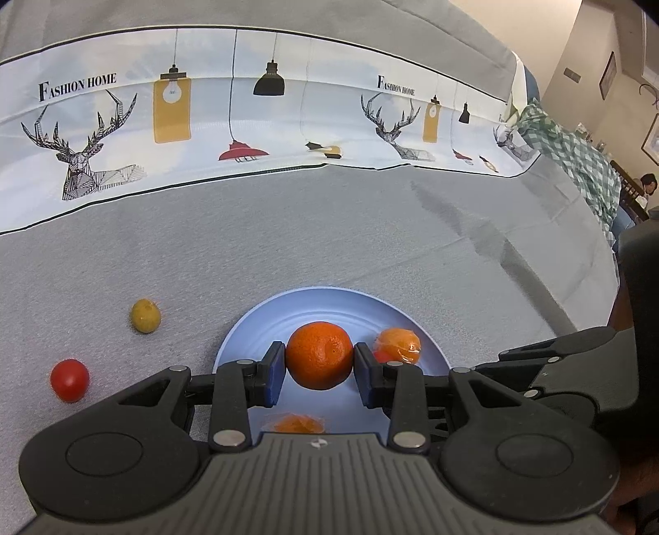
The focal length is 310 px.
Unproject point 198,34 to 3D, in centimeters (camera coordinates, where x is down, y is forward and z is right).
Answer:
(-37.3, 33.6, -19.1)

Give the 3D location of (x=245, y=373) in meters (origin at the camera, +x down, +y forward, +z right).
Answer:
(0.034, 0.101, -0.027)

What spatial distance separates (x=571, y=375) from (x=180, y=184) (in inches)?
17.02

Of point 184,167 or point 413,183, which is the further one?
point 413,183

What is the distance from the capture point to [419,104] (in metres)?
0.65

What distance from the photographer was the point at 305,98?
1.664 feet

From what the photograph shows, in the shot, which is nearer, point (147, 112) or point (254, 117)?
point (147, 112)

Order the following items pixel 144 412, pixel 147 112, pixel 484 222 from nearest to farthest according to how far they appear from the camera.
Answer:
pixel 144 412 < pixel 147 112 < pixel 484 222

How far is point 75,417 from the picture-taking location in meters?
0.05

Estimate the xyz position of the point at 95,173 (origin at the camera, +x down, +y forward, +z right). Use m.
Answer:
(-0.145, 0.331, -0.322)

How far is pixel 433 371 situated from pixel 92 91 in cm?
57.3

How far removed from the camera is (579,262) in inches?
22.55

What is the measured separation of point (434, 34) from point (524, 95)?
66.3cm

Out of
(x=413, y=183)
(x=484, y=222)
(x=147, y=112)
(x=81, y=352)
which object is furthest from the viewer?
(x=413, y=183)

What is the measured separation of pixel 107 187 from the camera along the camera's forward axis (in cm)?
32.1

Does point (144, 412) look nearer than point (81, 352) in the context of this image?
Yes

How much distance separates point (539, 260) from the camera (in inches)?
19.71

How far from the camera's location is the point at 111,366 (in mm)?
197

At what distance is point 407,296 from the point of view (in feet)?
1.12

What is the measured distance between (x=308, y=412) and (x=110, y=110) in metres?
0.49

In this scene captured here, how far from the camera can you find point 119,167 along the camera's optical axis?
1.151 ft

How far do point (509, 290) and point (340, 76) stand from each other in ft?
1.62

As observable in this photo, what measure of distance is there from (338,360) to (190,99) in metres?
0.47
